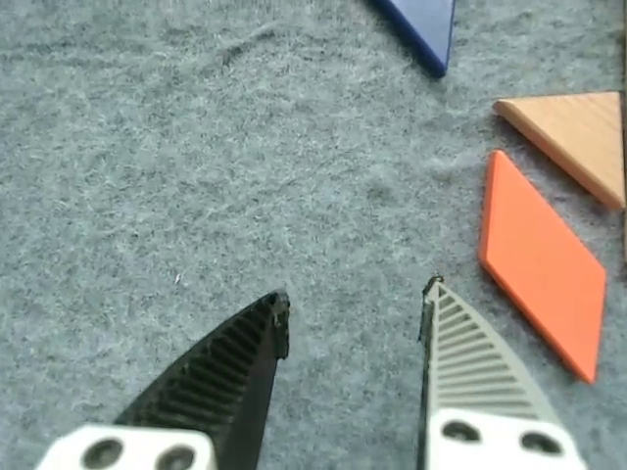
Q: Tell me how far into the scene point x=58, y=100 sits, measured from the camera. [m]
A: Around 0.159 m.
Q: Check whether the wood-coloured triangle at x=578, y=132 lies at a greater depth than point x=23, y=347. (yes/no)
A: no
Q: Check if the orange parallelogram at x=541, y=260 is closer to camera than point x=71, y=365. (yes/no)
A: yes
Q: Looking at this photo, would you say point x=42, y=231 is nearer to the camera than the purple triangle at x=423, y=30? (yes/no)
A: no
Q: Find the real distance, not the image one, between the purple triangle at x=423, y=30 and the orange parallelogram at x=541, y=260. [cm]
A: My estimate is 7.7 cm.
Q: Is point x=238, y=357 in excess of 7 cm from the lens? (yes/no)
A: yes
